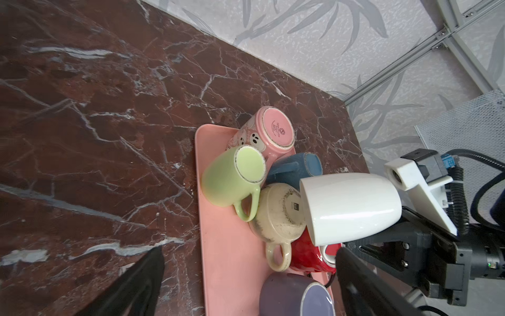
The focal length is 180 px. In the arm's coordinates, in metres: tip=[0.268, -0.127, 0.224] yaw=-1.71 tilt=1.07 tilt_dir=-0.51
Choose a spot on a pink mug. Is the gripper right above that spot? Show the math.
Pink mug: pixel (267, 132)
Where the gripper would land: (167, 260)
Gap right in the image ≈ 0.092 m
Gap up in the image ≈ 0.166 m
Image right, in the arm's axes = (cos(yaw), sin(yaw)) = (cos(-1.71), sin(-1.71)) = (-0.139, -0.990)
Image up, in the arm's axes = (-sin(yaw), cos(yaw)) = (0.990, -0.139)
Move = gap right × image right + gap up × image up = 0.092 × (-0.139, -0.990) + 0.166 × (0.990, -0.139) = (0.152, -0.114) m
Target = tip + move = (0.268, -0.127) + (0.152, -0.114) = (0.420, -0.241) m
Distance to move = √(0.152² + (-0.114)²) = 0.190 m
Lined up (within 0.02 m)? 0.190 ≥ 0.02, so no
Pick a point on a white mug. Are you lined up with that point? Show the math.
White mug: pixel (351, 204)
Where the gripper would land: (167, 260)
Gap right in the image ≈ 0.147 m
Gap up in the image ≈ 0.050 m
Image right, in the arm's axes = (cos(yaw), sin(yaw)) = (cos(-1.71), sin(-1.71)) = (-0.139, -0.990)
Image up, in the arm's axes = (-sin(yaw), cos(yaw)) = (0.990, -0.139)
Move = gap right × image right + gap up × image up = 0.147 × (-0.139, -0.990) + 0.050 × (0.990, -0.139) = (0.029, -0.152) m
Target = tip + move = (0.268, -0.127) + (0.029, -0.152) = (0.297, -0.279) m
Distance to move = √(0.029² + (-0.152)²) = 0.155 m
Lined up (within 0.02 m)? 0.155 ≥ 0.02, so no
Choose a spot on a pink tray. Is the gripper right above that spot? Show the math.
Pink tray: pixel (237, 270)
Where the gripper would land: (167, 260)
Gap right in the image ≈ 0.112 m
Gap up in the image ≈ -0.016 m
Image right, in the arm's axes = (cos(yaw), sin(yaw)) = (cos(-1.71), sin(-1.71)) = (-0.139, -0.990)
Image up, in the arm's axes = (-sin(yaw), cos(yaw)) = (0.990, -0.139)
Move = gap right × image right + gap up × image up = 0.112 × (-0.139, -0.990) + (-0.016) × (0.990, -0.139) = (-0.031, -0.109) m
Target = tip + move = (0.268, -0.127) + (-0.031, -0.109) = (0.237, -0.236) m
Distance to move = √((-0.031)² + (-0.109)²) = 0.113 m
Lined up (within 0.02 m)? 0.113 ≥ 0.02, so no
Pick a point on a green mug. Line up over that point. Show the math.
Green mug: pixel (234, 176)
Where the gripper would land: (167, 260)
Gap right in the image ≈ 0.050 m
Gap up in the image ≈ 0.097 m
Image right, in the arm's axes = (cos(yaw), sin(yaw)) = (cos(-1.71), sin(-1.71)) = (-0.139, -0.990)
Image up, in the arm's axes = (-sin(yaw), cos(yaw)) = (0.990, -0.139)
Move = gap right × image right + gap up × image up = 0.050 × (-0.139, -0.990) + 0.097 × (0.990, -0.139) = (0.089, -0.063) m
Target = tip + move = (0.268, -0.127) + (0.089, -0.063) = (0.357, -0.190) m
Distance to move = √(0.089² + (-0.063)²) = 0.109 m
Lined up before moving (within 0.02 m)? 0.109 ≥ 0.02, so no
